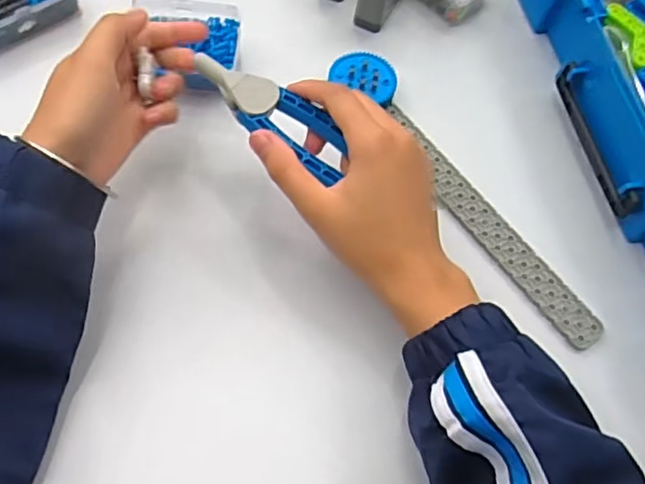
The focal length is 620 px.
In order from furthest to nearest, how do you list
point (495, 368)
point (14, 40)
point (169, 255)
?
point (14, 40) > point (169, 255) > point (495, 368)

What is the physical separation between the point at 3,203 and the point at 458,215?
289 millimetres

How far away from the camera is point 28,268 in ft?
1.028

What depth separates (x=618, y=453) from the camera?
0.320 metres

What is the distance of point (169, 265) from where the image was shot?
1.329 feet

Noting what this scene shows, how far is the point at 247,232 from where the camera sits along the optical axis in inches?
16.59

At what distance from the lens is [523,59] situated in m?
0.499

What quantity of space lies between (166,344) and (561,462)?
0.744 feet

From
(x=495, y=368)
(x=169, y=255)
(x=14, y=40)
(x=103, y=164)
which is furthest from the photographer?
(x=14, y=40)

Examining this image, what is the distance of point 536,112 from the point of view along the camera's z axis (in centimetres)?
47.5

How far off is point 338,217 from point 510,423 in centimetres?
13.6

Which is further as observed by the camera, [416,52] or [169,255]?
[416,52]

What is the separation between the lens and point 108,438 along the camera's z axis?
35.5 centimetres

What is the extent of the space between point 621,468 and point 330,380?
15.6 centimetres

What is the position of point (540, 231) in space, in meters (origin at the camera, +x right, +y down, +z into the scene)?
(0.157, -0.008, 0.459)

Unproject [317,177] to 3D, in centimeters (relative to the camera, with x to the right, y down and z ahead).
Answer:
(-0.3, -3.9, 36.4)

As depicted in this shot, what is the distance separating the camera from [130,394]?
0.366 m

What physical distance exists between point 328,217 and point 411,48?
0.218 meters

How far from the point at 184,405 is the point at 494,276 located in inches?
8.63

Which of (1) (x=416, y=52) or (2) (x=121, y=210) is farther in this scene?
(1) (x=416, y=52)

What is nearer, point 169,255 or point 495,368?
point 495,368

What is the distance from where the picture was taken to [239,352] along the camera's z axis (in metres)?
0.387

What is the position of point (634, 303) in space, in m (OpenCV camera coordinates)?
(0.209, 0.041, 0.432)
